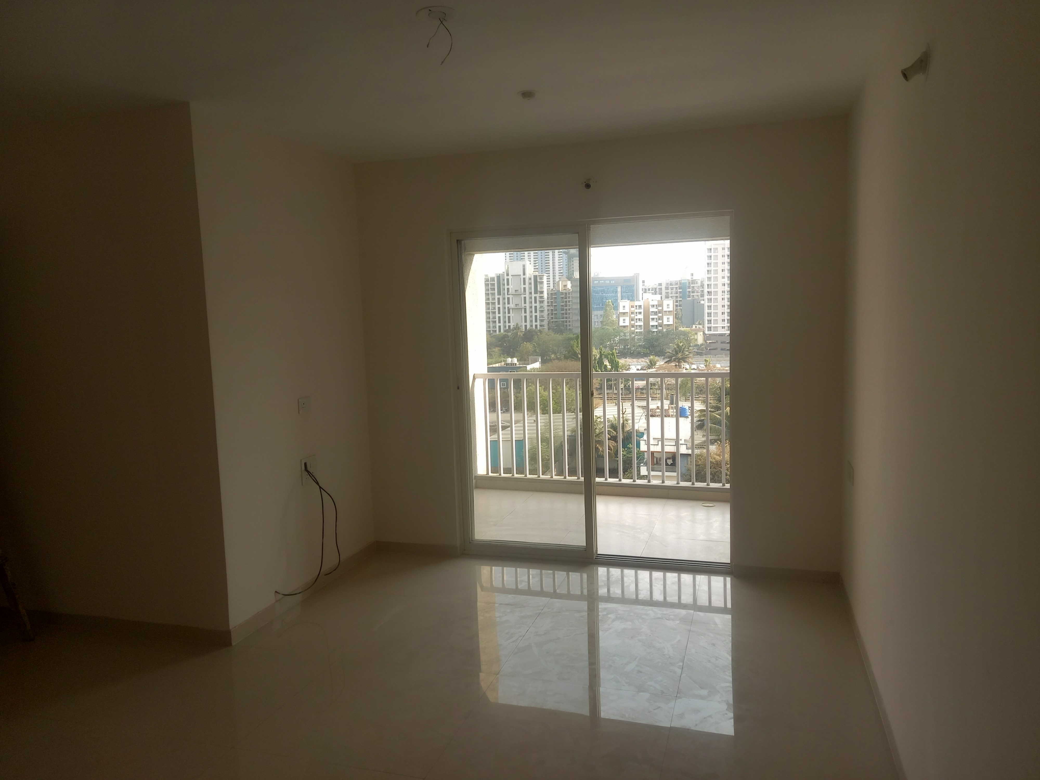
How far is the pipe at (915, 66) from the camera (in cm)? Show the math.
Edge pixels: (902, 77), (929, 53)
Actual size ≈ 10.9 cm
Apparent size = sqrt((929 - 902)^2 + (77 - 53)^2) = 36 px
Focal length ≈ 750 px
Distance from the camera = focal length * actual size / apparent size = 750 * 10.9 / 36 = 227.1 cm
